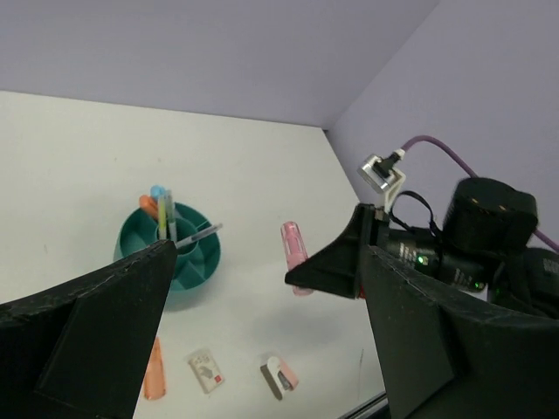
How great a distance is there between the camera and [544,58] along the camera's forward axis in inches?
25.13

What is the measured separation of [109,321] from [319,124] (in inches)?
39.72

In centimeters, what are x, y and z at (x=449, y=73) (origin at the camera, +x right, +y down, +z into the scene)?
(38.9, -31.8, 77.8)

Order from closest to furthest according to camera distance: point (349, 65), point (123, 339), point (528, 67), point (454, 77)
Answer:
point (123, 339) < point (528, 67) < point (454, 77) < point (349, 65)

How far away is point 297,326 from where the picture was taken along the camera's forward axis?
0.642m

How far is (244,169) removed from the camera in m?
0.789

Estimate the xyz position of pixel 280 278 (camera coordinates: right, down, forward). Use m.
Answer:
(0.002, 0.131, 0.680)

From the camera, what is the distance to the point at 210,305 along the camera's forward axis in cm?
57.9

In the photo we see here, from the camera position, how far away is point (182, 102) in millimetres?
772

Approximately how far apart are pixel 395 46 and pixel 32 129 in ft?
2.679

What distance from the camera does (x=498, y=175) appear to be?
71.2 cm

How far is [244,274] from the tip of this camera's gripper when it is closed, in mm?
507

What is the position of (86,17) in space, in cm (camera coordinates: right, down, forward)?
(-31.0, -31.3, 54.5)

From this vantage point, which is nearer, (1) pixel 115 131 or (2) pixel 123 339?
(2) pixel 123 339

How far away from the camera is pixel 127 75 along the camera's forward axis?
661mm

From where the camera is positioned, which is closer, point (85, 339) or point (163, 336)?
point (85, 339)

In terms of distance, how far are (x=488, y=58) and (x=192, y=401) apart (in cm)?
85.2

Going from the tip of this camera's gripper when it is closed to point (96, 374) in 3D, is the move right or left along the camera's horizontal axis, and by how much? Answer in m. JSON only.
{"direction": "left", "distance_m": 0.042}

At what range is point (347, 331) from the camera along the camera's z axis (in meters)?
0.693

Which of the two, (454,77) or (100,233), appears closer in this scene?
(100,233)

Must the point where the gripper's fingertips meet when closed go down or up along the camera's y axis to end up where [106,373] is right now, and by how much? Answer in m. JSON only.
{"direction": "down", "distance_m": 0.028}

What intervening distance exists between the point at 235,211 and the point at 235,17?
0.372m

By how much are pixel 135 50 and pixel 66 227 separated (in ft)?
1.119

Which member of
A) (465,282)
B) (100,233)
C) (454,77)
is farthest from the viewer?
(454,77)

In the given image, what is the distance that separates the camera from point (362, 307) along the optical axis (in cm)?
74.8

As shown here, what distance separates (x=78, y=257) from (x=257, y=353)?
1.057 feet

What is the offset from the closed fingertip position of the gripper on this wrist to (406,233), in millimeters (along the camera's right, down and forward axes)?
(141, 6, 215)
